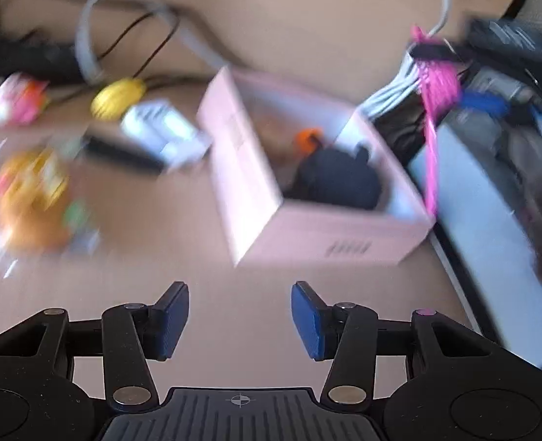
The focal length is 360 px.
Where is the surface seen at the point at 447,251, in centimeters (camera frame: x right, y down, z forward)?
(21.3, 3.9, 40.6)

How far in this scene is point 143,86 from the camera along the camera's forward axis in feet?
1.130

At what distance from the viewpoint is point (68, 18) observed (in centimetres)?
30.8

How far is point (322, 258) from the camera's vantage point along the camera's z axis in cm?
32.0

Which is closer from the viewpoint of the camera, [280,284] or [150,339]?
[150,339]

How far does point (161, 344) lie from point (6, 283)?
151 mm

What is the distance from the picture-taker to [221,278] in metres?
0.267

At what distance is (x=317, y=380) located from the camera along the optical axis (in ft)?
0.812

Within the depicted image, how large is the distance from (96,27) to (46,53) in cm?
6.9

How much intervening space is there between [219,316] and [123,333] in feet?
0.547

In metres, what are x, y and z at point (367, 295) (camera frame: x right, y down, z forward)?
(0.091, 0.070, 0.331)

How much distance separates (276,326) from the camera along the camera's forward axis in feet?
0.861

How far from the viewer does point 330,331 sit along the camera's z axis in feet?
0.356

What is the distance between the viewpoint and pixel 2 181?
197 mm

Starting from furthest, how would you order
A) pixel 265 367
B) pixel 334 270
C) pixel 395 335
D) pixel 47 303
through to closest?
pixel 334 270
pixel 265 367
pixel 47 303
pixel 395 335

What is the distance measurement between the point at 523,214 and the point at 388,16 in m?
0.287

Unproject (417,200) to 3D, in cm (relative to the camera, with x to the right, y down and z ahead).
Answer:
(15.4, -1.9, 36.6)

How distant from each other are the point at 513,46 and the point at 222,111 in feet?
0.841

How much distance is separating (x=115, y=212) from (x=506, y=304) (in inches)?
15.51

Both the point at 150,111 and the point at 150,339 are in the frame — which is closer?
the point at 150,339

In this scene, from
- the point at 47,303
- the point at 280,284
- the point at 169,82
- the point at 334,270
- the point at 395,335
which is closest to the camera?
the point at 395,335

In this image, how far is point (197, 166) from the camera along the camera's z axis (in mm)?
334

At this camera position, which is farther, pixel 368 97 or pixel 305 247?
pixel 368 97
